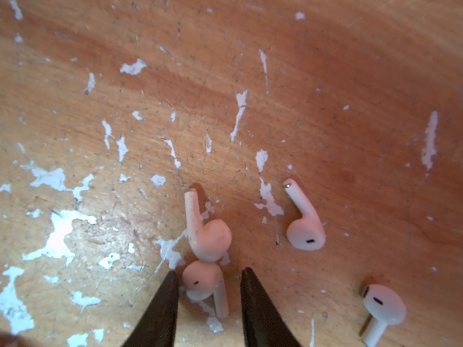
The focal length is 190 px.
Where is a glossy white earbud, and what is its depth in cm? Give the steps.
Location: (203, 275)
Endpoints: (186, 294), (224, 286)
Apparent span = √((224 - 186)² + (294 - 286)²) = 39 px
Real span ≈ 2.0 cm
Depth = focal length × real span / apparent span = 190 × 2.0 / 39 = 9.7 cm
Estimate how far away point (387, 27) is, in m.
0.097
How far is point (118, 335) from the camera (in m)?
0.099
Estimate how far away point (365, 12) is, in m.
0.096
